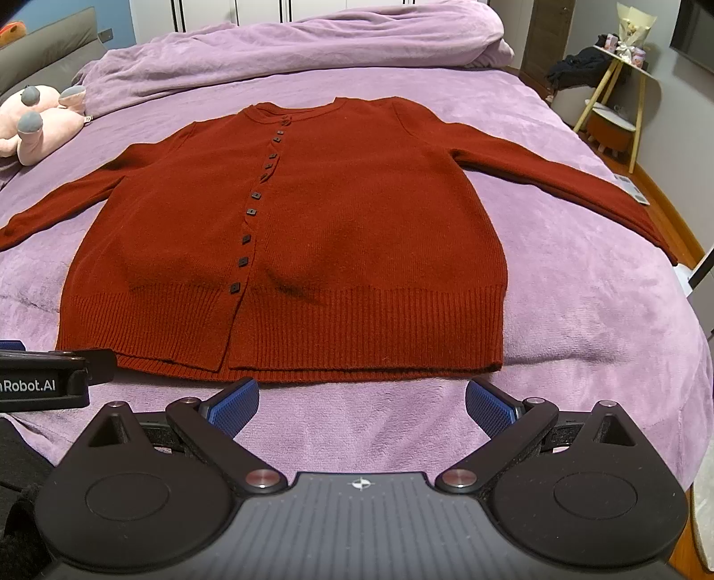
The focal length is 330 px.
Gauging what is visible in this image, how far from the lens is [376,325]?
0.251 meters

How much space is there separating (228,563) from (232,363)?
8.72 inches

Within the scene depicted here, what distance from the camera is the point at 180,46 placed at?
72.8 cm

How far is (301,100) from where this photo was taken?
22.15 inches

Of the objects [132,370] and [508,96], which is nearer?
[132,370]

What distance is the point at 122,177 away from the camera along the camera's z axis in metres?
0.385

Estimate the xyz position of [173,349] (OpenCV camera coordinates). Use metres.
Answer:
(-0.155, 0.038, 0.242)

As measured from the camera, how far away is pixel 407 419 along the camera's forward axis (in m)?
0.227

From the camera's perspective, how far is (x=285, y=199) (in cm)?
33.5

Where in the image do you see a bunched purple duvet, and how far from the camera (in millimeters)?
[290, 48], 677 millimeters

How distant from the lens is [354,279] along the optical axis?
0.270 meters

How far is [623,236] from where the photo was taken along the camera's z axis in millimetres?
320

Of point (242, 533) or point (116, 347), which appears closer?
point (242, 533)

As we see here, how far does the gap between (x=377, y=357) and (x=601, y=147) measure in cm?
232.3

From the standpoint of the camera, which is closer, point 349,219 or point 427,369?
point 427,369

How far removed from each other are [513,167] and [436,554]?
1.445ft

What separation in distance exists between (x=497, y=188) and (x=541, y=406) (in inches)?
13.61

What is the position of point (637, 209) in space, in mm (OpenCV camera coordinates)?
(410, -139, 353)

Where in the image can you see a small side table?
(640,111)
